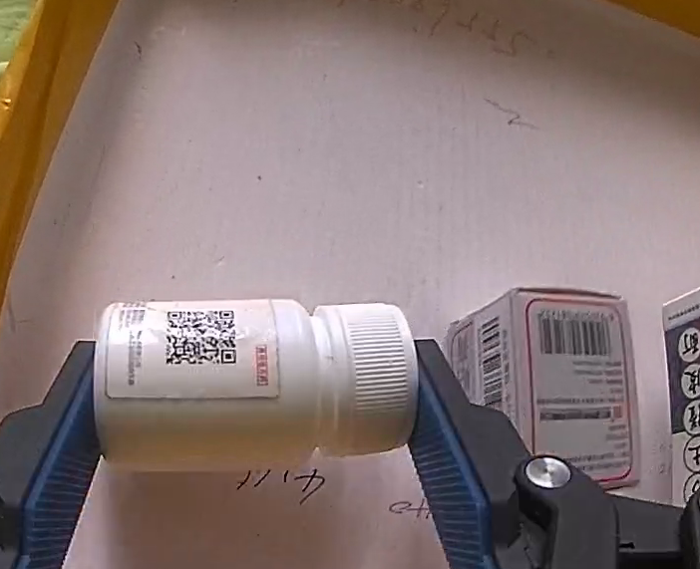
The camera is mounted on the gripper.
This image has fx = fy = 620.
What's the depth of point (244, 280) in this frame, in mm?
Approximately 149 millimeters.
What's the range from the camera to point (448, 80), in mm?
The depth is 191 millimeters.
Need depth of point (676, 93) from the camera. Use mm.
Looks like 222 millimeters.
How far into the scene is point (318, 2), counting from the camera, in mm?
Close to 188 millimeters.
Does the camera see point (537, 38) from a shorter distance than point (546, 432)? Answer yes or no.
no
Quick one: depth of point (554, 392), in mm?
It's roughly 123 millimeters from the lens.
